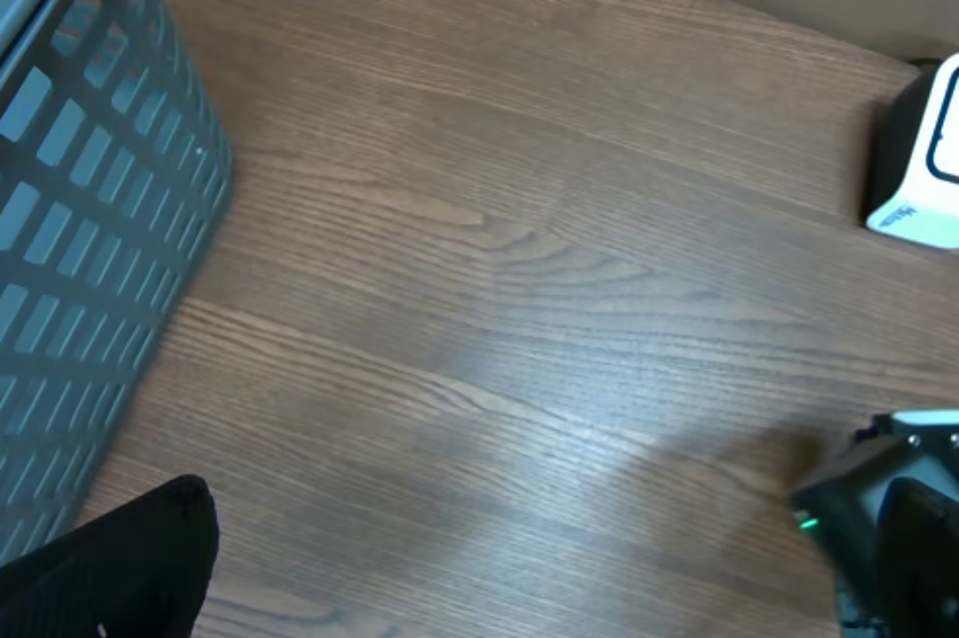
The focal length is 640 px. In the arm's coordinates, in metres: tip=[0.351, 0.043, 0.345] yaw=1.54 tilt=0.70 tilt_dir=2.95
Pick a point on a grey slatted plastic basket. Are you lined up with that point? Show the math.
Grey slatted plastic basket: pixel (71, 160)
Going straight down, the gripper lands at: (462, 457)
Gap right in the image ≈ -0.167 m
Gap up in the image ≈ 0.118 m
Image right, in the arm's axes = (cos(yaw), sin(yaw)) = (cos(1.54), sin(1.54)) = (0.031, 1.000)
Image up, in the arm's axes = (-sin(yaw), cos(yaw)) = (-1.000, 0.031)
Move = gap right * image right + gap up * image up = -0.167 * (0.031, 1.000) + 0.118 * (-1.000, 0.031) = (-0.123, -0.163) m
Target = tip + move = (0.351, 0.043) + (-0.123, -0.163) = (0.228, -0.120) m
Distance to move = sqrt((-0.123)^2 + (-0.163)^2) = 0.204 m
Lined up (within 0.02 m)? 0.204 >= 0.02, so no
